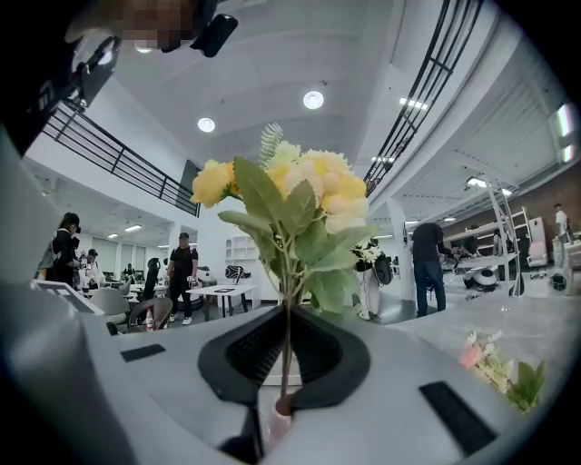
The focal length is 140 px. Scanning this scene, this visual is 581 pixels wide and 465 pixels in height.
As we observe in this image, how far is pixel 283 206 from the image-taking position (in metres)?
0.102

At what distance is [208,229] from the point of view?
12.589ft

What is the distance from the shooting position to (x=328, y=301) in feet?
0.345

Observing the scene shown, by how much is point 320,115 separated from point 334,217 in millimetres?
4598

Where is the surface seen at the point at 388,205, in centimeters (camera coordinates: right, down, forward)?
(218.2, -67.4, 268.5)

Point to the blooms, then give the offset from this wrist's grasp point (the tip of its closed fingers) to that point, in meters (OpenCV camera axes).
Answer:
[308, 170], offset (0.021, -0.106, -0.002)

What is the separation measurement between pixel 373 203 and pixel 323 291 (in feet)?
13.121

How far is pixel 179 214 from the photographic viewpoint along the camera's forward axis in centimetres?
331.8

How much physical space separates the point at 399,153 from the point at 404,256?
7.262ft

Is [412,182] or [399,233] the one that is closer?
[412,182]

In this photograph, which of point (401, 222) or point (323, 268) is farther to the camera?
point (401, 222)

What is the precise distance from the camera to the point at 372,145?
352.6 centimetres

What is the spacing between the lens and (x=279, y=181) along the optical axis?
10.6 centimetres

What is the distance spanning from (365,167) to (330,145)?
1513 millimetres

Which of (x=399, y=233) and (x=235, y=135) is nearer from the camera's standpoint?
(x=399, y=233)

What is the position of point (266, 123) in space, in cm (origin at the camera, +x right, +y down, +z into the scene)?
(-72.7, -332.0, 335.5)

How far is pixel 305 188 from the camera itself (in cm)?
10.1

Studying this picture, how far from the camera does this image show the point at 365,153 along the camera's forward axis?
3.901 m

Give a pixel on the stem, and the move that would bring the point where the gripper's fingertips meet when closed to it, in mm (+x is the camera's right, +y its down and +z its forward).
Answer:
[287, 336], offset (4, 32, -6)
